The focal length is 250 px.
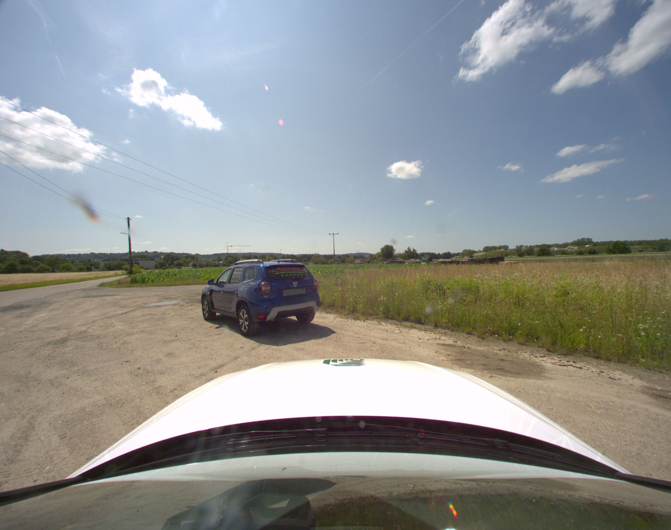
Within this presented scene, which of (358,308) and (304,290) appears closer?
(304,290)

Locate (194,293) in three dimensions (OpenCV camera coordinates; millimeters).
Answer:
(-8189, 1685, 14117)

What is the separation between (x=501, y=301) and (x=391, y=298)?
107 inches

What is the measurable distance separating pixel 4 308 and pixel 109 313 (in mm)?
5739

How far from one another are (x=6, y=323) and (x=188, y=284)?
12260mm

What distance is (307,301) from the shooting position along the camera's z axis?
5.81m

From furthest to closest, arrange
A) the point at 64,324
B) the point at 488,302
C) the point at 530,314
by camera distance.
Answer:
the point at 64,324 → the point at 488,302 → the point at 530,314

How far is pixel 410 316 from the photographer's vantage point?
6.64m

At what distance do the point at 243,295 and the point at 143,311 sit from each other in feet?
19.6

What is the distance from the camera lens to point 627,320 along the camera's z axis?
463 centimetres

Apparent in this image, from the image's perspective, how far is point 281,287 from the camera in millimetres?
5369

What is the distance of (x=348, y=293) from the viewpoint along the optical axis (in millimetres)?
8507

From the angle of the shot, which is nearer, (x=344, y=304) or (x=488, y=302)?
(x=488, y=302)

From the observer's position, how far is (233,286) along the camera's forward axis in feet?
20.5

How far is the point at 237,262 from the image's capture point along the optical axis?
6.57 meters

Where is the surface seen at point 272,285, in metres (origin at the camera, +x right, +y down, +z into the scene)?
(-1.44, 0.47, 5.33)

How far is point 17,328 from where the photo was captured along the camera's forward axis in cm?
684

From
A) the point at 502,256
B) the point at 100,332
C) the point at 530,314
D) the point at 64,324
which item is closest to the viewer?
the point at 530,314

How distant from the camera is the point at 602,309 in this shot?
503 cm

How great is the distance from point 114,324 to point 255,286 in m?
4.97

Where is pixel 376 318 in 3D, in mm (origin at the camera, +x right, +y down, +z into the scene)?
(987, 1503, 6924)

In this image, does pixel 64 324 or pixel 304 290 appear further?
pixel 64 324

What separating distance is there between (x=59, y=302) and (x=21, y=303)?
7.36 ft
